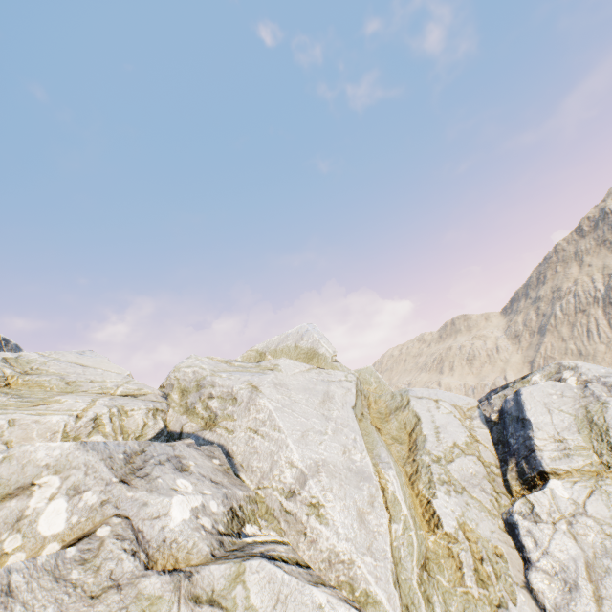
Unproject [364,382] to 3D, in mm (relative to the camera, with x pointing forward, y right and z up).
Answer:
(18062, 3471, -4544)

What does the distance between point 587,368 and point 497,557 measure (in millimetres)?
6904

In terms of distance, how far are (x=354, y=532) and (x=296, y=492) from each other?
1.44 meters

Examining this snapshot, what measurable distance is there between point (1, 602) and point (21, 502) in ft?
5.83

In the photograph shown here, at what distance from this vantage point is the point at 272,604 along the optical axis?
5.17m

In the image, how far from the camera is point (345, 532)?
20.5 feet

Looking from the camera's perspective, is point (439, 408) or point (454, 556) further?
point (439, 408)

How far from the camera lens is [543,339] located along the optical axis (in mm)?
66875

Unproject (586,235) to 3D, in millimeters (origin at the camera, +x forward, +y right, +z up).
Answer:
(78750, 72229, 18088)

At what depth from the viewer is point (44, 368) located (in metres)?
11.8

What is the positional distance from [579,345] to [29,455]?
75996mm

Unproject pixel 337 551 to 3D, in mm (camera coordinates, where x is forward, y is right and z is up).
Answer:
(5980, 607, -4794)

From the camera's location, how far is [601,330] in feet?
180

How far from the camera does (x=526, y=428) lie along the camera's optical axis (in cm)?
937

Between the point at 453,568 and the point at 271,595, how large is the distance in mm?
4282

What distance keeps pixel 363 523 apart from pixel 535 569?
4.03m

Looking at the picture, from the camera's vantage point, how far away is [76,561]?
5156 millimetres

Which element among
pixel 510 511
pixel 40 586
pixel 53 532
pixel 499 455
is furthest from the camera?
pixel 499 455

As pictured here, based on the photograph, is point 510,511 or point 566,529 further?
point 510,511

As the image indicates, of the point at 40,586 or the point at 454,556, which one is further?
the point at 454,556

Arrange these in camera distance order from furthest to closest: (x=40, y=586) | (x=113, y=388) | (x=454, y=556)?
(x=113, y=388) > (x=454, y=556) > (x=40, y=586)

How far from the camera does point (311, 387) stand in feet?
34.3

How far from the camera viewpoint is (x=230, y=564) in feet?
18.0
